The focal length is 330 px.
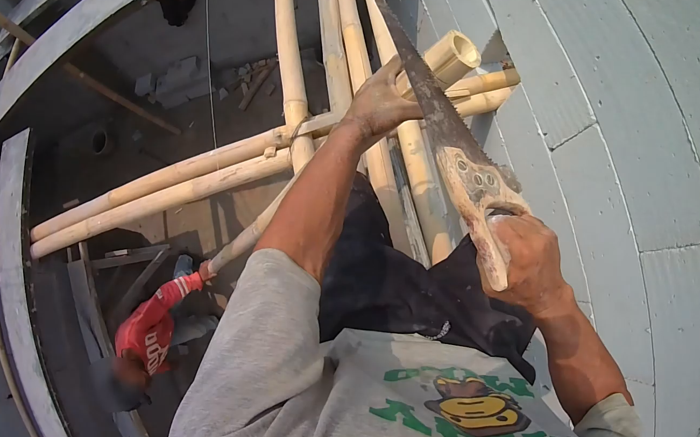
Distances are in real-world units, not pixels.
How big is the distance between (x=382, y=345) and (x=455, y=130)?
30.1cm

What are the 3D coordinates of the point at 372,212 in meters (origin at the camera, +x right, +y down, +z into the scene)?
(0.037, -0.009, 0.558)

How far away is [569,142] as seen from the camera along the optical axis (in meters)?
0.589

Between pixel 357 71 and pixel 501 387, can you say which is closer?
pixel 501 387

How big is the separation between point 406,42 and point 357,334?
0.393m

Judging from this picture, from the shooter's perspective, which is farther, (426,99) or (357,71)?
(357,71)

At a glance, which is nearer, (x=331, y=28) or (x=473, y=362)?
(x=473, y=362)

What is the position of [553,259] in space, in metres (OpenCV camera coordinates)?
(0.204, 0.048, 0.292)

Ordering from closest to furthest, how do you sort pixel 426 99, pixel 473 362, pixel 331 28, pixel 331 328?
pixel 426 99, pixel 473 362, pixel 331 328, pixel 331 28

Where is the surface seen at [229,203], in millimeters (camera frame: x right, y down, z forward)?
(-995, -96, 2604)

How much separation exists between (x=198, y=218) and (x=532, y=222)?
8.435 ft

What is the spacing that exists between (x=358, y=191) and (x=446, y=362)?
30.6 cm

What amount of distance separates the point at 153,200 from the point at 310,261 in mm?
726

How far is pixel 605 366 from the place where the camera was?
0.266 m

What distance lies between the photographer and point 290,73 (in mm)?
832

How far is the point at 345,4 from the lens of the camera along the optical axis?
2.767 ft

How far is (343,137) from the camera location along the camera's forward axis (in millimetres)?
399

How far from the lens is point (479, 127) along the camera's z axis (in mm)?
996

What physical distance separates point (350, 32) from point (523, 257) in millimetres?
815

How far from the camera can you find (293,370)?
0.773ft

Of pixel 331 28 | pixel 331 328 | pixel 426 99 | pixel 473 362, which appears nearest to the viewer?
pixel 426 99

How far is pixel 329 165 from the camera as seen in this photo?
381mm

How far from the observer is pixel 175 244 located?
2336mm
